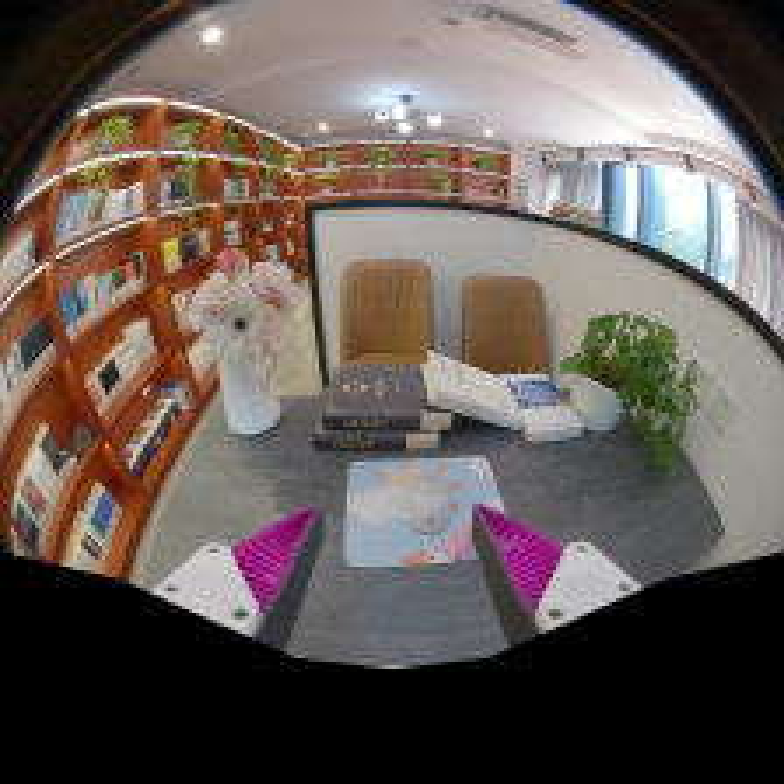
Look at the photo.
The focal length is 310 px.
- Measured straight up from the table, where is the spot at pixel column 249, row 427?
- The spot at pixel column 249, row 427 is 23 mm above the table.
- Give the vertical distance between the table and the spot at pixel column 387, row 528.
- Measured up from the table, the spot at pixel column 387, row 528 is at 0 mm.
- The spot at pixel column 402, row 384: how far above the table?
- Relative to the table, the height of the spot at pixel column 402, row 384 is 66 mm.
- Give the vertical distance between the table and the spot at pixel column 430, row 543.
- The spot at pixel column 430, row 543 is 0 mm above the table.
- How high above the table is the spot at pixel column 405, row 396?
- The spot at pixel column 405, row 396 is 65 mm above the table.
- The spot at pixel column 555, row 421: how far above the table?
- The spot at pixel column 555, row 421 is 30 mm above the table.
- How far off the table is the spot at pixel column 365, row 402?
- The spot at pixel column 365, row 402 is 65 mm above the table.
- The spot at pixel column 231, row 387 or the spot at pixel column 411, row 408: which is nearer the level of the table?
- Of the spot at pixel column 231, row 387 and the spot at pixel column 411, row 408, the spot at pixel column 411, row 408 is lower.
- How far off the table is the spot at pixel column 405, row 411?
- Measured up from the table, the spot at pixel column 405, row 411 is at 63 mm.
